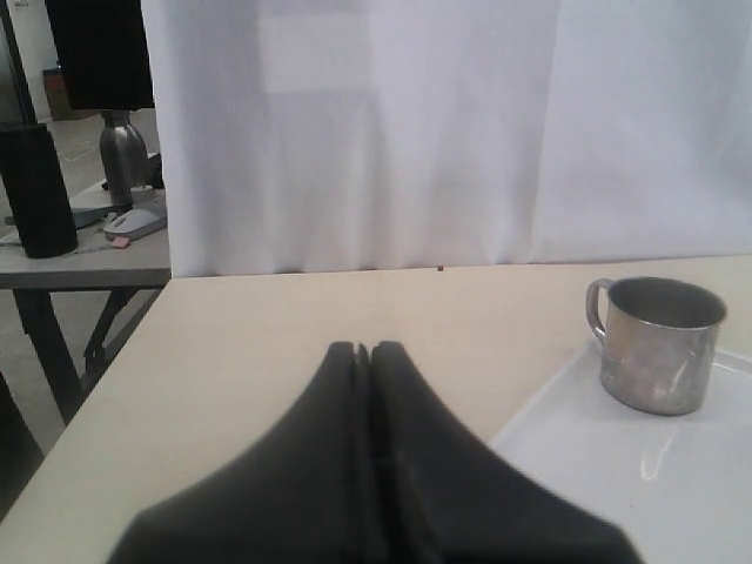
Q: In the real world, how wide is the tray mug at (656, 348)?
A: 9.6 cm
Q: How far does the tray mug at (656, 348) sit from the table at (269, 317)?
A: 35.7 cm
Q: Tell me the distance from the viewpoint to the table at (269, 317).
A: 59.5 cm
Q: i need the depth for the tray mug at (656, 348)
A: 41.7 cm
